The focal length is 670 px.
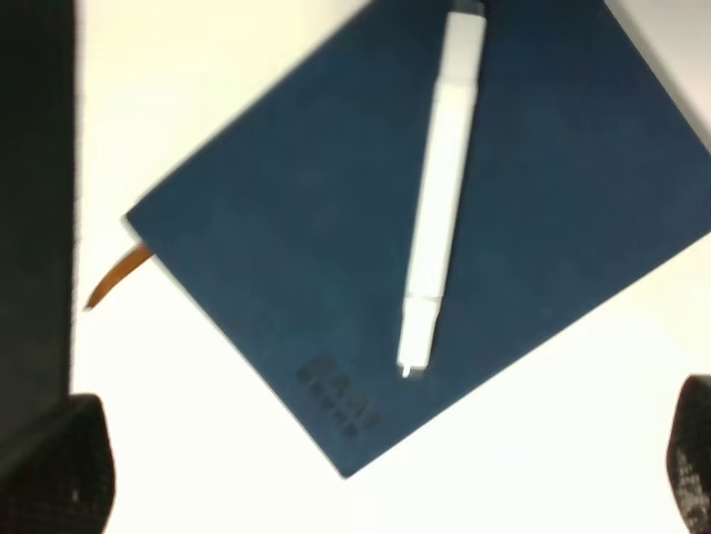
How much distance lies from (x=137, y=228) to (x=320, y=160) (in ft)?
0.28

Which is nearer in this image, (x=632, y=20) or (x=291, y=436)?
(x=632, y=20)

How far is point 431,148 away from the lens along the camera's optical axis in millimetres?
277

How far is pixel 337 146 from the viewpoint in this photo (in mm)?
281

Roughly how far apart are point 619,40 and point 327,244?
0.467ft

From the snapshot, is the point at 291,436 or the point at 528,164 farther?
the point at 291,436

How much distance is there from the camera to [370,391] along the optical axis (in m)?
0.31

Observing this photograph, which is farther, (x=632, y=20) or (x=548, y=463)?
(x=548, y=463)

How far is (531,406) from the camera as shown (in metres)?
0.32

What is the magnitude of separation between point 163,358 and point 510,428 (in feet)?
0.54

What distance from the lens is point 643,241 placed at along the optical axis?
0.949 feet

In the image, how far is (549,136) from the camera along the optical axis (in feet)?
0.91

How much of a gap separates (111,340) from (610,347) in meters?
0.23

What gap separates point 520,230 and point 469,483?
0.13 meters

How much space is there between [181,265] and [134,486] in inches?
4.61

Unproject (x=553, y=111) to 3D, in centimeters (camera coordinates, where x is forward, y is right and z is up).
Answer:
(27.5, 8.1, 6.1)

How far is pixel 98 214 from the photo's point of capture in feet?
0.97

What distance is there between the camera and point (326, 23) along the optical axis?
0.27m

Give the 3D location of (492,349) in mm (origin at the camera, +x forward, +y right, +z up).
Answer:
(303, 62, -39)

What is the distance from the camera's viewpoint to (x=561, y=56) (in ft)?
0.89

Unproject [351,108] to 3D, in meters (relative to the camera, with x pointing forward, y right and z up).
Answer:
(0.277, -0.001, 0.063)
